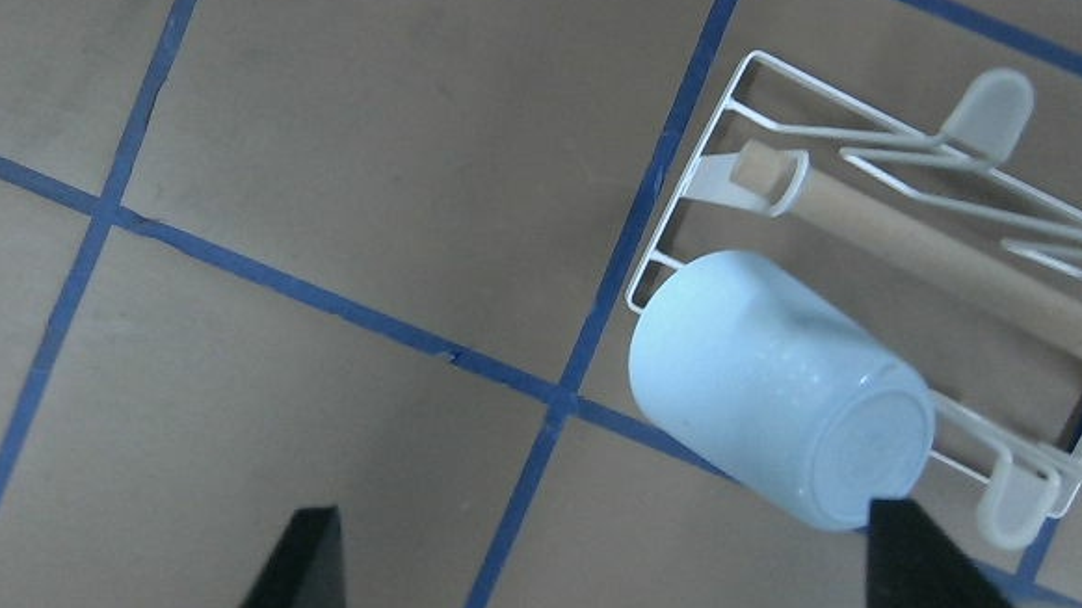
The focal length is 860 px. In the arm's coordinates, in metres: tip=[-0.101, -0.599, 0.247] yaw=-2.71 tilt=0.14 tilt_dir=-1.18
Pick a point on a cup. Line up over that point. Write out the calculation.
Cup: at (761, 376)
Going straight down, the gripper lands at: (563, 353)
Error right in the image ≈ 0.060 m
Error up in the image ≈ 0.010 m, ignoring height (the point only appears below the landing spot because of the viewpoint)
Image right, in the arm's axes = (cos(yaw), sin(yaw)) = (cos(-2.71), sin(-2.71)) = (-0.908, -0.418)
Image up, in the arm's axes = (-sin(yaw), cos(yaw)) = (0.418, -0.908)
Move = error right · image right + error up · image up = 0.060 · (-0.908, -0.418) + 0.010 · (0.418, -0.908) = (-0.050, -0.034) m
Target = tip + move = (-0.101, -0.599) + (-0.050, -0.034) = (-0.151, -0.633) m
Distance to move = √((-0.050)² + (-0.034)²) = 0.060 m
Lined up to begin with (within 0.02 m)? 0.060 ≥ 0.02, so no
